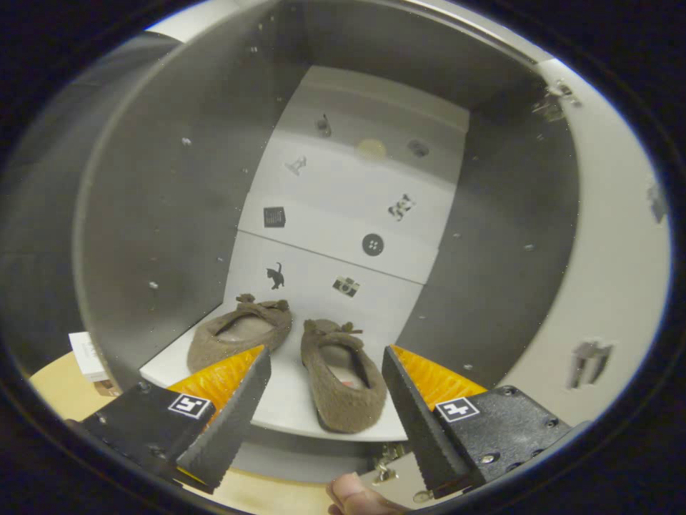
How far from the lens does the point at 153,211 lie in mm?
154

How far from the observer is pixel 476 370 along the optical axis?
0.189 m

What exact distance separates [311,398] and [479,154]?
489 mm

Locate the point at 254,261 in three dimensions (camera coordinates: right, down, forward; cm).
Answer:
(-15.1, 0.7, 37.9)

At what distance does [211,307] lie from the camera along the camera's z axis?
34.5 centimetres

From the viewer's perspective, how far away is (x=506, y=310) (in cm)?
18.8

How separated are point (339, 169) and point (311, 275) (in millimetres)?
211

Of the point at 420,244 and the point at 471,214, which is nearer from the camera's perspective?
the point at 471,214

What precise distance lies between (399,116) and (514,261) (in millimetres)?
359

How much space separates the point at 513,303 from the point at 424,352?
168 mm

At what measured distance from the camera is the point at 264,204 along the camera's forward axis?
1.203ft

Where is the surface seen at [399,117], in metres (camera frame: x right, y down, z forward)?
(0.113, -0.306, 0.363)

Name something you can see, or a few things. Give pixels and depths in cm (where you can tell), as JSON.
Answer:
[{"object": "white box", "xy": [88, 355]}, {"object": "white bottom shelf", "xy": [284, 404], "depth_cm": 20.9}, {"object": "cabinet door", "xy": [605, 272]}]

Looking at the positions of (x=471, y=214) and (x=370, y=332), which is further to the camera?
(x=370, y=332)

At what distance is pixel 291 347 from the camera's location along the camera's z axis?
0.334 m

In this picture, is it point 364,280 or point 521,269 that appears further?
point 364,280

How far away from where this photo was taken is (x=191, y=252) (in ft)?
0.804

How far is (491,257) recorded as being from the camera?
0.792 feet
